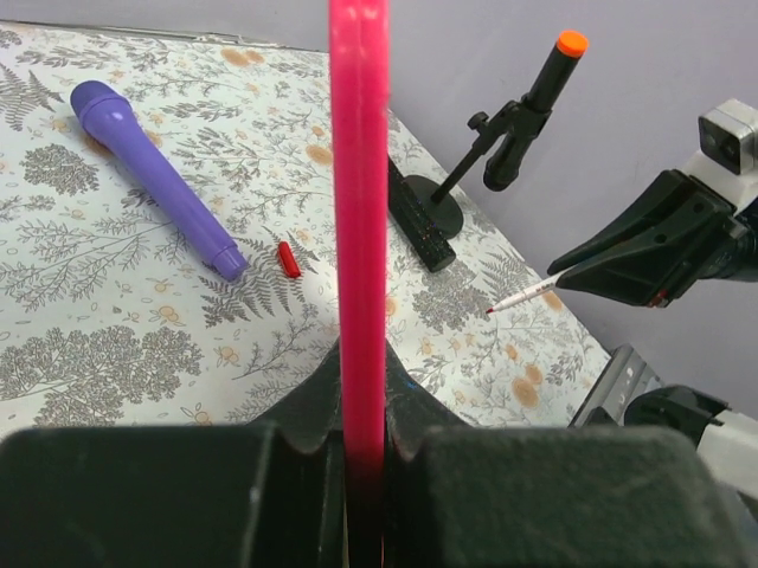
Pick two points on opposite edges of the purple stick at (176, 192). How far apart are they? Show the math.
Actual size ≈ 23.2 cm
Edge pixels: (77, 85), (246, 268)
Size in the image = sqrt((246 - 77)^2 + (268 - 85)^2) = 249 px
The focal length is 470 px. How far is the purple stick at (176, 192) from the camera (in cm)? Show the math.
Depth = focal length * actual size / size in the image = 470 * 23.2 / 249 = 43.8 cm
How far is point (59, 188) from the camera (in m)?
0.398
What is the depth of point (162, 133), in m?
0.502
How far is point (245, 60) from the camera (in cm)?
67.4
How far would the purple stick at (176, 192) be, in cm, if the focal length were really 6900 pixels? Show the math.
Depth = focal length * actual size / size in the image = 6900 * 23.2 / 249 = 642.9 cm
